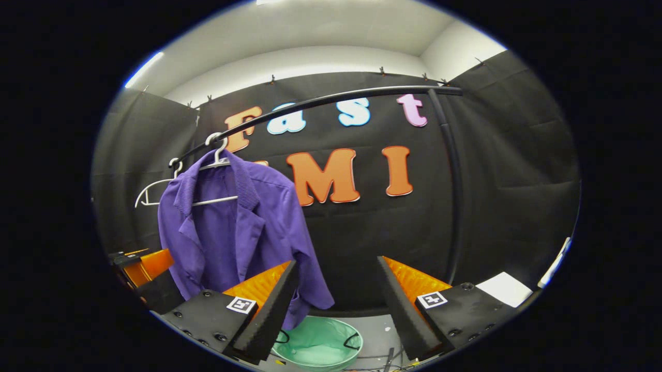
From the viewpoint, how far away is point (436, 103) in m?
0.194

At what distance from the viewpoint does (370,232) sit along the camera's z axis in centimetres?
89.0

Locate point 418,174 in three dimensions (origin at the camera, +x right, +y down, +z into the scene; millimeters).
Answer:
(518, -107, 887)

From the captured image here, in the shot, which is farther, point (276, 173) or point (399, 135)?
point (399, 135)

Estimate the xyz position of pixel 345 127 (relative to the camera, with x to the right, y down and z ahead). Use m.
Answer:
(0.082, -0.415, 0.898)

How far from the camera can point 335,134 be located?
89.4 centimetres

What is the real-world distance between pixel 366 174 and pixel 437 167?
48.6 cm

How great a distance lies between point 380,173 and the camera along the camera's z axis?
2.909 ft

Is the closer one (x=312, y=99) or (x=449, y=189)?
(x=312, y=99)

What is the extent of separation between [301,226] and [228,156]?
0.276 metres

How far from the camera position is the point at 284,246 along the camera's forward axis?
373mm

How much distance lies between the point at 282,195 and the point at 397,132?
0.824 metres

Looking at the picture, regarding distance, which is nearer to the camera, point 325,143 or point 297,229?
point 297,229

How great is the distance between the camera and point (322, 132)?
2.938 feet

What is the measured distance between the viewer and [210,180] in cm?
38.2

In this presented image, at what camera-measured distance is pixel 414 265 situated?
876 millimetres

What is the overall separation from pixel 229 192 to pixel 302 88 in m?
0.988

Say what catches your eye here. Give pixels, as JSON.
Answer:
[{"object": "shirt", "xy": [232, 237]}, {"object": "hamper", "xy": [318, 349]}]
